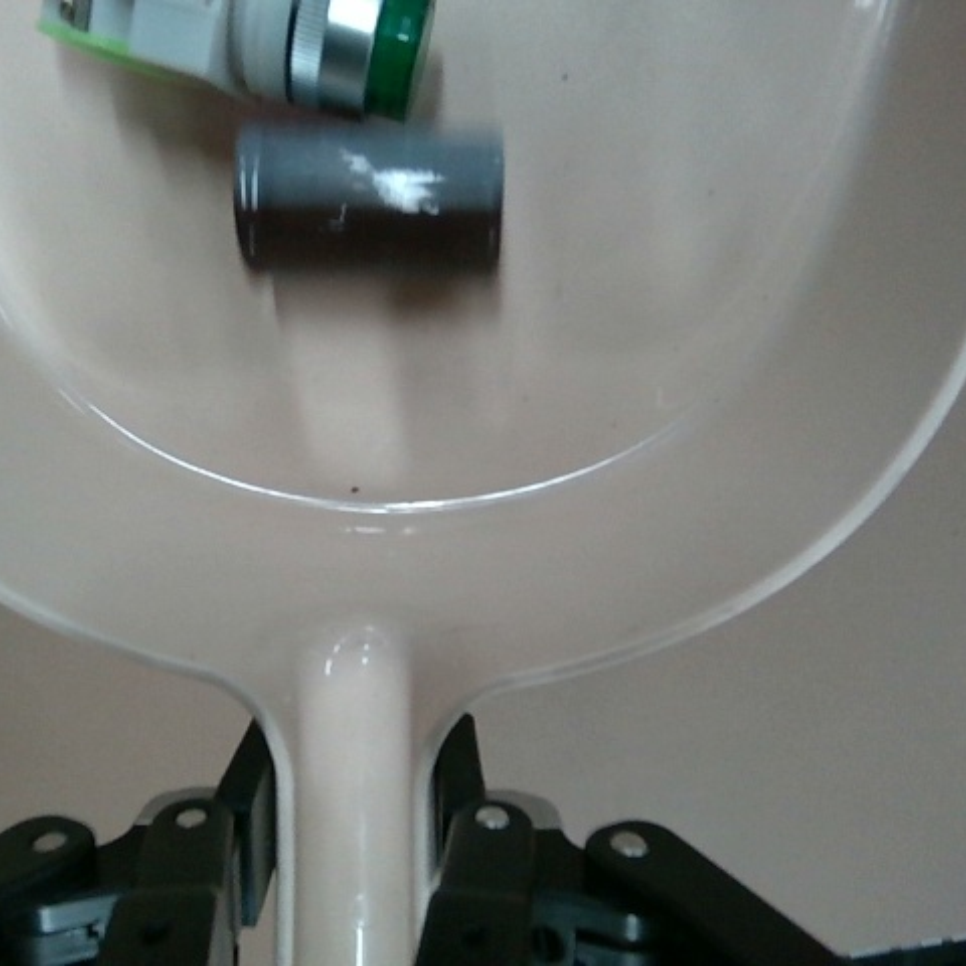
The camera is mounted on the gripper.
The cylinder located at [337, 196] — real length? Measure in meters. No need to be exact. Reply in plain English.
End to end, the cylinder located at [337, 196] spans about 0.06 meters.
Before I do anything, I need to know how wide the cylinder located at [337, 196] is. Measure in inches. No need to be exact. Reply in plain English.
The cylinder located at [337, 196] has a width of 1 inch.
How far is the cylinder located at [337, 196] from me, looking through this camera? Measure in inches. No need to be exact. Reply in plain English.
The distance between the lens and the cylinder located at [337, 196] is 6 inches.
